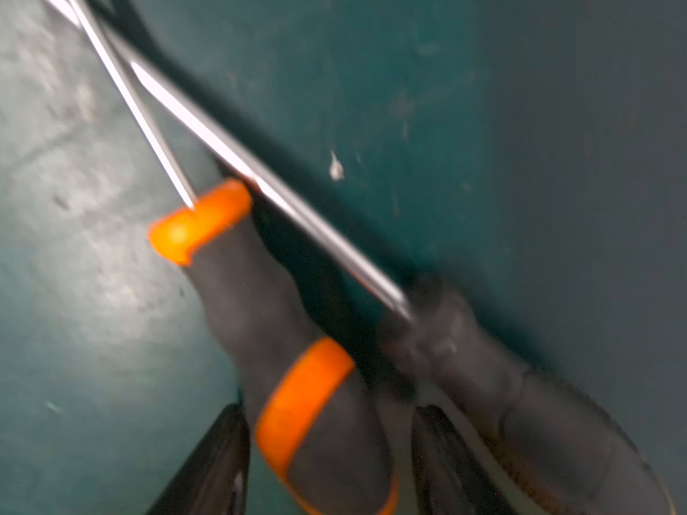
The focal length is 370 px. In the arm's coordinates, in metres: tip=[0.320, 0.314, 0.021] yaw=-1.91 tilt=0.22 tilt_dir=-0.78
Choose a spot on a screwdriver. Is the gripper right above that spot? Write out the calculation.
Screwdriver: pixel (563, 451)
Spot straight below the gripper: (334, 435)
Offset right in the image ≈ 0.052 m
Offset up in the image ≈ 0.003 m
Image right, in the arm's axes = (cos(yaw), sin(yaw)) = (cos(-1.91), sin(-1.91)) = (-0.333, -0.943)
Image up, in the arm's axes = (-sin(yaw), cos(yaw)) = (0.943, -0.333)
Move = offset right × image right + offset up × image up = 0.052 × (-0.333, -0.943) + 0.003 × (0.943, -0.333) = (-0.014, -0.050) m
Target = tip + move = (0.320, 0.314) + (-0.014, -0.050) = (0.306, 0.264) m
Distance to move = √((-0.014)² + (-0.050)²) = 0.052 m
Lined up (within 0.02 m)? 0.052 ≥ 0.02, so no
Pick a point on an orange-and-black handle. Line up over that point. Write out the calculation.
Orange-and-black handle: pixel (307, 398)
Spot straight below the gripper: (334, 435)
Offset right in the image ≈ -0.009 m
Offset up in the image ≈ 0.021 m
Image right, in the arm's axes = (cos(yaw), sin(yaw)) = (cos(-1.91), sin(-1.91)) = (-0.333, -0.943)
Image up, in the arm's axes = (-sin(yaw), cos(yaw)) = (0.943, -0.333)
Move = offset right × image right + offset up × image up = -0.009 × (-0.333, -0.943) + 0.021 × (0.943, -0.333) = (0.023, 0.001) m
Target = tip + move = (0.320, 0.314) + (0.023, 0.001) = (0.343, 0.315) m
Distance to move = √(0.023² + 0.001²) = 0.023 m
Already lined up (within 0.02 m)? 0.023 ≥ 0.02, so no
